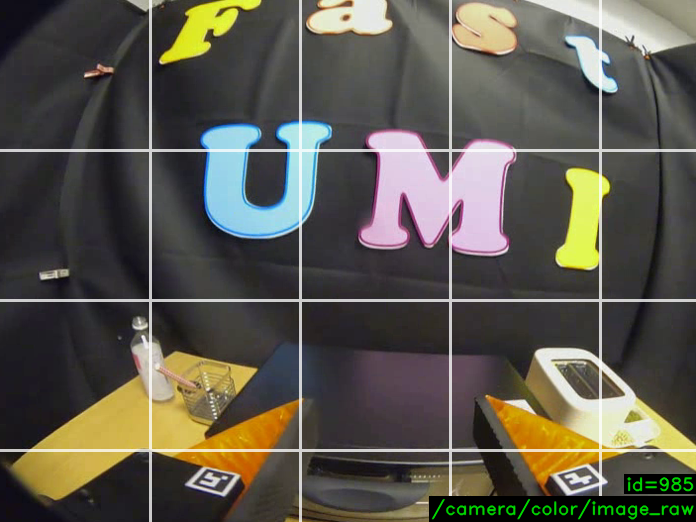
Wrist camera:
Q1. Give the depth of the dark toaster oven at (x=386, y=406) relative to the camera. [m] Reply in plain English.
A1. Measured from the camera, the dark toaster oven at (x=386, y=406) is 0.290 metres away.

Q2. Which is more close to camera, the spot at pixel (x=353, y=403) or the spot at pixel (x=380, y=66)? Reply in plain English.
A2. Looking at the spot at pixel (x=353, y=403) and the spot at pixel (x=380, y=66), the camera sits closer to the spot at pixel (x=353, y=403).

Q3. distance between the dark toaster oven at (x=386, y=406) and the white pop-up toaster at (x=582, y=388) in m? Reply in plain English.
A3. The Euclidean distance from the dark toaster oven at (x=386, y=406) to the white pop-up toaster at (x=582, y=388) measures 0.292 metres.

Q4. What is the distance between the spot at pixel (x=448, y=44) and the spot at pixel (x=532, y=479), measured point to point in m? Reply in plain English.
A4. Taking depth into account, the spot at pixel (x=448, y=44) and the spot at pixel (x=532, y=479) are 1.020 metres apart.

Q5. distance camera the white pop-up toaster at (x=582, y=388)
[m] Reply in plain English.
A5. The range from the camera to the white pop-up toaster at (x=582, y=388) is 0.331 metres.

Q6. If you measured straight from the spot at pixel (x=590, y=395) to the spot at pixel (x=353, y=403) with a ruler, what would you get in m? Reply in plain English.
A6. Taking depth into account, the spot at pixel (x=590, y=395) and the spot at pixel (x=353, y=403) are 0.323 metres apart.

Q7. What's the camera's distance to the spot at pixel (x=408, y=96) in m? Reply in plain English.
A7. The estimated depth of the spot at pixel (x=408, y=96) from the camera is 0.710 metres.

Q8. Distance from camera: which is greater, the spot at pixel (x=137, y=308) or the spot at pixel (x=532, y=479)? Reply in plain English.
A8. Of the spot at pixel (x=137, y=308) and the spot at pixel (x=532, y=479), the one farther from the camera is the spot at pixel (x=137, y=308).

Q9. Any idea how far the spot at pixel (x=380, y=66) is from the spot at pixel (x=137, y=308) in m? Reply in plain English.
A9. The segment joining the spot at pixel (x=380, y=66) and the spot at pixel (x=137, y=308) has a length of 1.003 metres.

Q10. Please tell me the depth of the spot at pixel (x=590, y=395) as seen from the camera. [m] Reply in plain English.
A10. The depth of the spot at pixel (x=590, y=395) is 0.310 metres.

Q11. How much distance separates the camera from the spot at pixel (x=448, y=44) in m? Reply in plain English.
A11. The picture puts the spot at pixel (x=448, y=44) at a depth of 0.684 metres.

